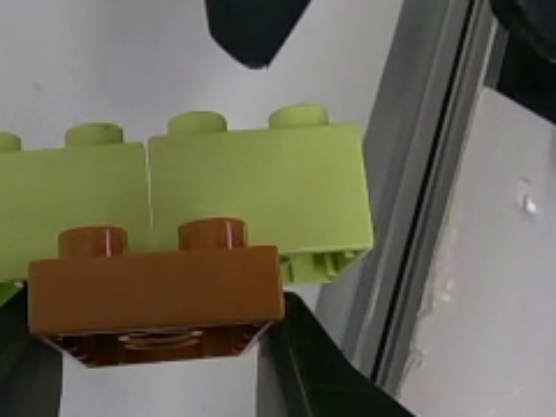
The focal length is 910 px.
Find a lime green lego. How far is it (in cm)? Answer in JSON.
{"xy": [288, 179], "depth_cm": 13.4}
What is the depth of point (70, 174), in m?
0.133
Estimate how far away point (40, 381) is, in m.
0.127
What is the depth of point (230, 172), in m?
0.134
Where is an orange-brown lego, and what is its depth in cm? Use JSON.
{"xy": [107, 306], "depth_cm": 11.4}
